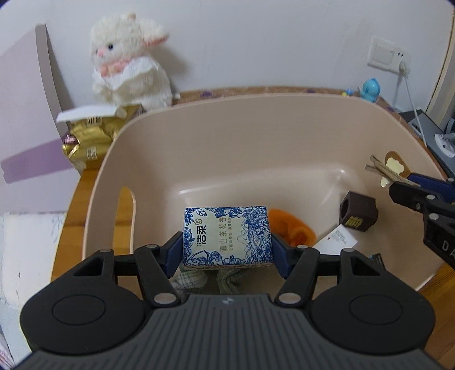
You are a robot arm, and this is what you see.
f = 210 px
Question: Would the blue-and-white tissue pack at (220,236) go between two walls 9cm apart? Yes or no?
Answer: Yes.

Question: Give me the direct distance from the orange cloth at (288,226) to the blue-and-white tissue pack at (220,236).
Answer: 9.5cm.

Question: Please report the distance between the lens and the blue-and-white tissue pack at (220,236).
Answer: 14.1cm.

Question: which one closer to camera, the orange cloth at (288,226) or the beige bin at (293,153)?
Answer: The orange cloth.

